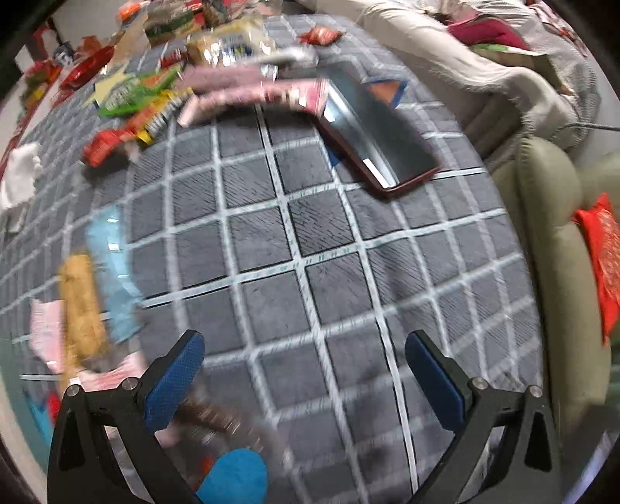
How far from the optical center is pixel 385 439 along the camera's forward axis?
10.7cm

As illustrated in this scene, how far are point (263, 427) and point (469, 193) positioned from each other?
0.685 feet

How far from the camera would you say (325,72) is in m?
0.154

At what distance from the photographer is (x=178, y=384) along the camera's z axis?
7.7 centimetres

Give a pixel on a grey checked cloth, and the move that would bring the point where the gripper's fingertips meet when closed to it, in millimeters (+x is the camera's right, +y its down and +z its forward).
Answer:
[294, 240], offset (-5, -47, -4)

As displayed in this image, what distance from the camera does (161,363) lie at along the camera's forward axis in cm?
7.5

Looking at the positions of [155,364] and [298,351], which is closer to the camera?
[155,364]

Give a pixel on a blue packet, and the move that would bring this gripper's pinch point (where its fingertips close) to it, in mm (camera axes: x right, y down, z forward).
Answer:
(112, 271), offset (-117, -30, -20)

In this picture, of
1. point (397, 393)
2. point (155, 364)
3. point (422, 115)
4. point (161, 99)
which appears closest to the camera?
point (155, 364)

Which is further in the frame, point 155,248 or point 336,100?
point 336,100

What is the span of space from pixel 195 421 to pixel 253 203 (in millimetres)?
129

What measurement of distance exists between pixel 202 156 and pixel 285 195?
0.063 metres

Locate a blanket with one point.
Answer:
[465, 62]

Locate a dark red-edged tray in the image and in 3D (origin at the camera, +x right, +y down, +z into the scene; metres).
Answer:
[371,135], at (0.045, -0.086, 0.138)

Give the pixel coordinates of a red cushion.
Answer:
[604, 271]

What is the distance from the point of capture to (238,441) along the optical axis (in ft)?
0.329

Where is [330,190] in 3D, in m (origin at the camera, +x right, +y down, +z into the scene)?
(0.015, -0.043, 0.134)

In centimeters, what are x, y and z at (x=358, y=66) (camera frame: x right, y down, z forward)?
(5.0, -18.6, 16.2)

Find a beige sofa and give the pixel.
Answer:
(558, 240)

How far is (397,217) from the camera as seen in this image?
0.439 feet

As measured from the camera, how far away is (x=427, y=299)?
0.411ft

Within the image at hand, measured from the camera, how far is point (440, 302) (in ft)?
0.413

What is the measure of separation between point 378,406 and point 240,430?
0.077m
